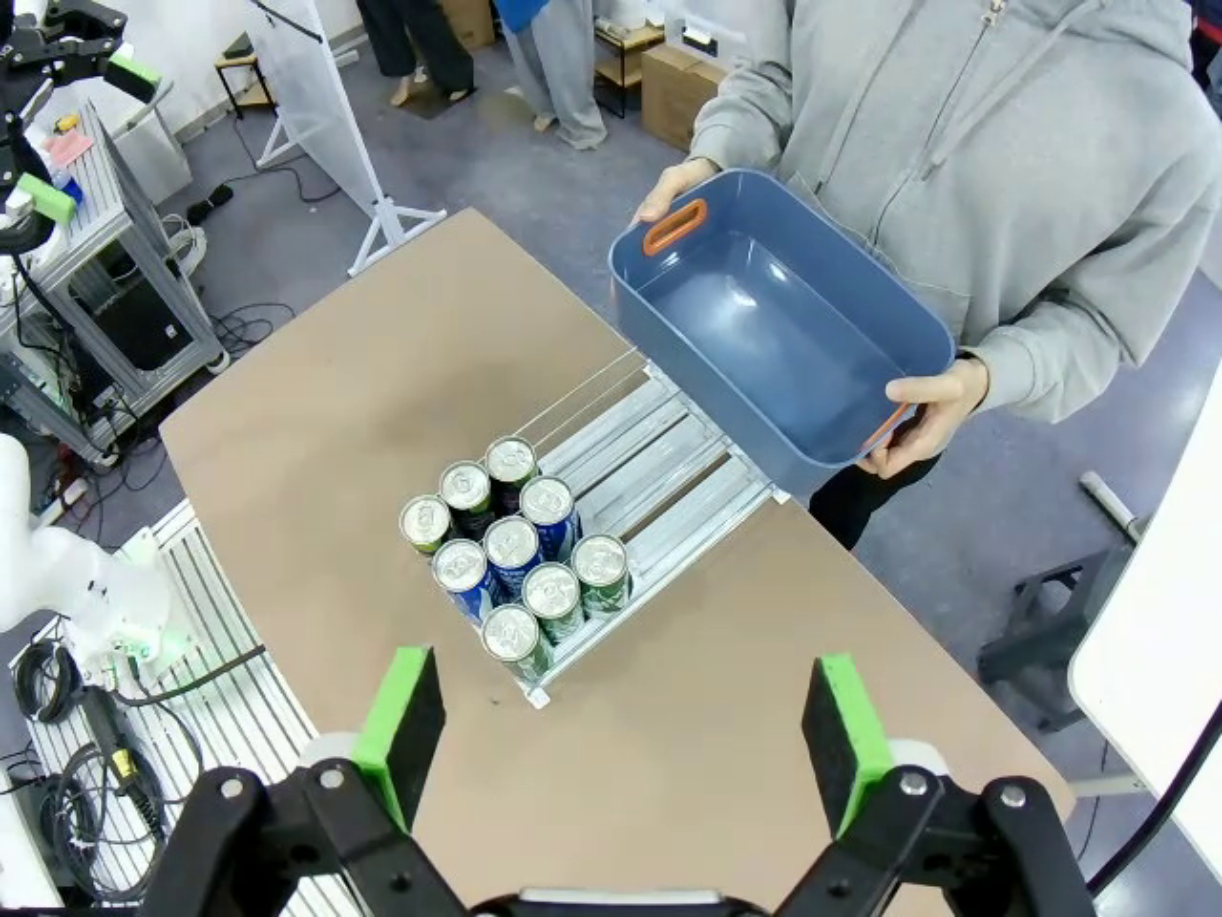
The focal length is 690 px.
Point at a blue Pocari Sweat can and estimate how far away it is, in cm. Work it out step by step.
Position in the image: (461, 562)
Endpoints: (449, 596), (487, 562)
Apparent size = √((487 - 449)² + (596 - 562)²) = 51 px
Physical size ≈ 4.8 cm
Distance from the camera = focal length · physical size / apparent size = 690 · 4.8 / 51 = 64.9 cm
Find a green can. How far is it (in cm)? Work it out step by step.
Position in the image: (600, 554)
Endpoints: (580, 582), (628, 568)
Apparent size = √((628 - 580)² + (582 - 568)²) = 50 px
Physical size ≈ 4.5 cm
Distance from the camera = focal length · physical size / apparent size = 690 · 4.5 / 50 = 62.1 cm
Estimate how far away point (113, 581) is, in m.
0.76
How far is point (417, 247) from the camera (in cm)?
98.2
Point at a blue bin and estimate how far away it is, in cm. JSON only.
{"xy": [749, 297], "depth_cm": 67.8}
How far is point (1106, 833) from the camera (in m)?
1.32
